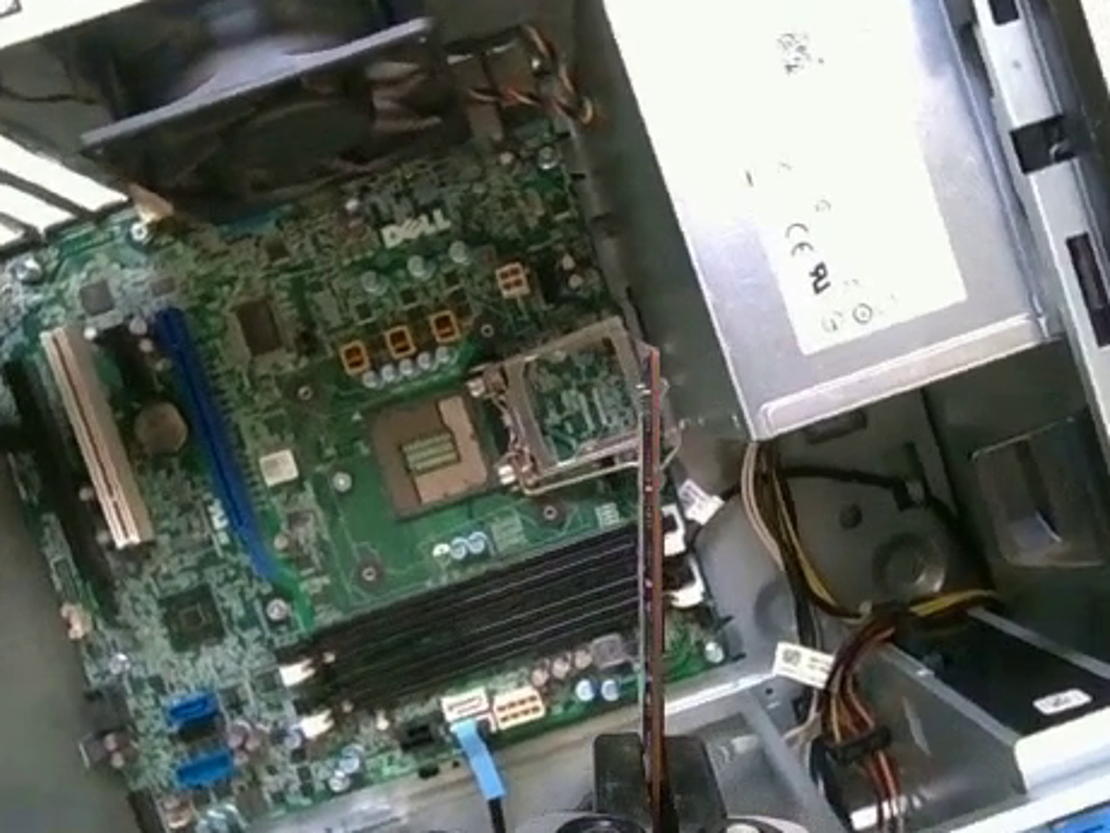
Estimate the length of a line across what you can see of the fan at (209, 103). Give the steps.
True size ≈ 8.8 cm
Edges: (82, 146), (431, 29)
Apparent size = √((431 − 82)² + (146 − 29)²) = 368 px
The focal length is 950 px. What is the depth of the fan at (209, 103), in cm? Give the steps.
Distance from the camera = focal length × true size ÷ apparent size = 950 × 8.8 ÷ 368 = 22.7 cm
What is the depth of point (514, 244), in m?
0.367
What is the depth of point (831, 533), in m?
0.386
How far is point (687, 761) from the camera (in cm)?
15.1
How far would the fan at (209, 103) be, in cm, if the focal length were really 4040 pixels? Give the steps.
Distance from the camera = focal length × true size ÷ apparent size = 4040 × 8.8 ÷ 368 = 96.6 cm
